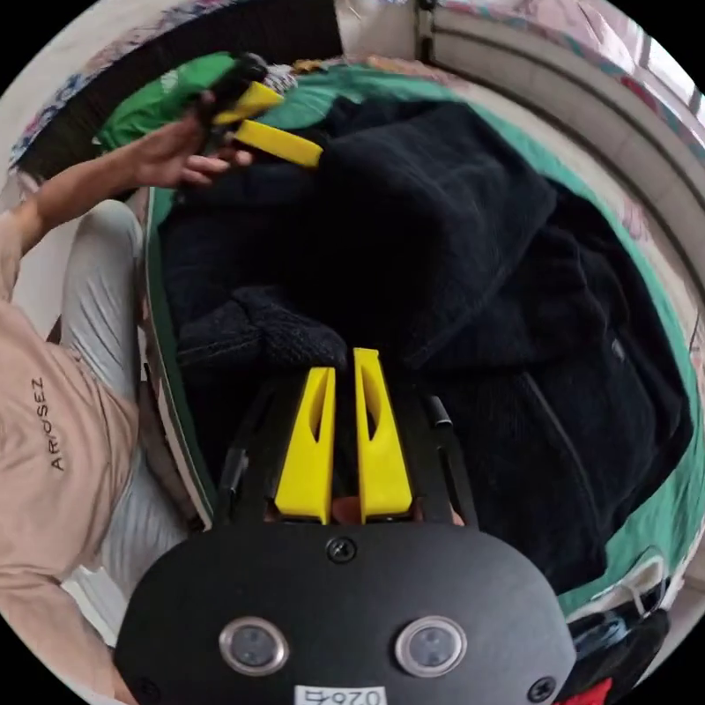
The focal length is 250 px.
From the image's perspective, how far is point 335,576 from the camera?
38mm

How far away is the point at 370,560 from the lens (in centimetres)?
4.1

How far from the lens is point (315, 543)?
0.044 meters

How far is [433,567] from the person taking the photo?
0.039 metres

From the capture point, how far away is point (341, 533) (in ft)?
0.153
